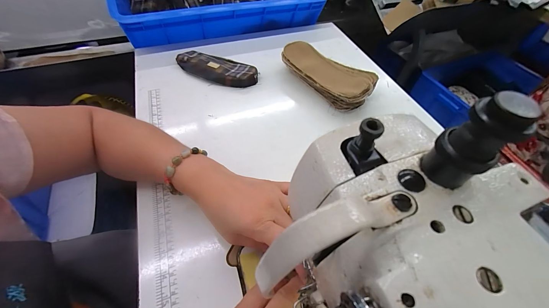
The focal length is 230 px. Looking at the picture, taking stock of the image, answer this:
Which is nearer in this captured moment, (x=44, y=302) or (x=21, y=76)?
(x=44, y=302)

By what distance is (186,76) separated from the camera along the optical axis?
493 millimetres

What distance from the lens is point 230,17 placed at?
0.56 m

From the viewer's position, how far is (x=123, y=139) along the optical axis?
0.997 ft

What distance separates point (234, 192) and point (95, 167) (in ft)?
0.68

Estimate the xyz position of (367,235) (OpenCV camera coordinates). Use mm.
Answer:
(36, 32, 90)

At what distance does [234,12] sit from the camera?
554mm

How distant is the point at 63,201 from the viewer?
2.158ft

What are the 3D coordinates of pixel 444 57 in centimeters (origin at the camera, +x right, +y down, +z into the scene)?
(88.8, -50.6, 120.8)

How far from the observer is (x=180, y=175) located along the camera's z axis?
0.904 ft

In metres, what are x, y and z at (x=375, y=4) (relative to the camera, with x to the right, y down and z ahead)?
(0.380, -0.565, 0.871)

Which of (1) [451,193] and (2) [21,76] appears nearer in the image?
(1) [451,193]

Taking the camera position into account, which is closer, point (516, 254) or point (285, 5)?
point (516, 254)

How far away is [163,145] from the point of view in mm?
307

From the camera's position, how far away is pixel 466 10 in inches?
33.55

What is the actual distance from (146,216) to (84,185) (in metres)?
0.56

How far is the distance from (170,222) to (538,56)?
6.276ft

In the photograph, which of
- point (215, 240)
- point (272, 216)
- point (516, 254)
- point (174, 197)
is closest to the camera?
point (516, 254)

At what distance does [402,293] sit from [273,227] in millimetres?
165

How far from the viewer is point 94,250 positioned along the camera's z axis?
378 millimetres

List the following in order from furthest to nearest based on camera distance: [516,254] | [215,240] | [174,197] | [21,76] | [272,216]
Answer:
[21,76], [174,197], [215,240], [272,216], [516,254]

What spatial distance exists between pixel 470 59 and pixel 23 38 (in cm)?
174.8

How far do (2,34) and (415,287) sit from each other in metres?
0.98
